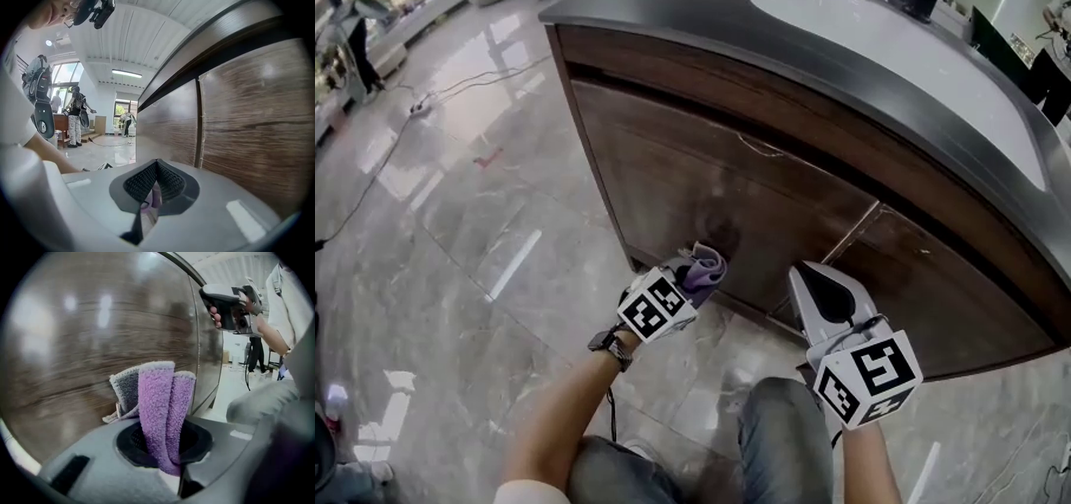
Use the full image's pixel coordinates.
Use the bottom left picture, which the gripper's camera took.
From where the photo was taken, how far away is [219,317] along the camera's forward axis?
4.23 inches
